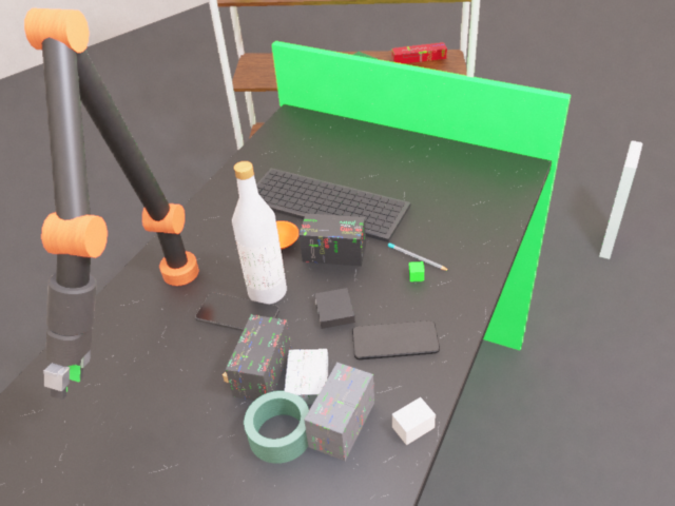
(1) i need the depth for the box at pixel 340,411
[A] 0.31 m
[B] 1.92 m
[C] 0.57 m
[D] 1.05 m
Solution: D
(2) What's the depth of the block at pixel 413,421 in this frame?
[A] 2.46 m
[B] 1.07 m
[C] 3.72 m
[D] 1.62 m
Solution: B
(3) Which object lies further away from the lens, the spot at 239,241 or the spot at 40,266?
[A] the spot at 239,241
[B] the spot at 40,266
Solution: B
